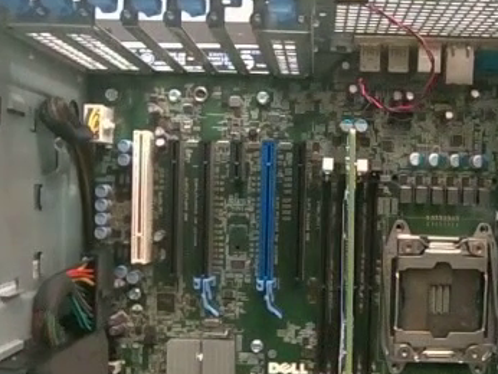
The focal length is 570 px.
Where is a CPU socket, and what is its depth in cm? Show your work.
Position in the image: (439, 320)
Edge pixels: (439, 362), (442, 235)
Size in the image = √((442 - 439)² + (362 - 235)²) = 127 px
True size ≈ 8.4 cm
Distance from the camera = focal length · true size / size in the image = 570 · 8.4 / 127 = 37.7 cm
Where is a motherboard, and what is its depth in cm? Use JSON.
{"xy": [321, 246], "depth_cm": 37.5}
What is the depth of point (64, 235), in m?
0.349
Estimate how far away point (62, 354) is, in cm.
29.5
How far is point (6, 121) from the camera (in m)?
0.282
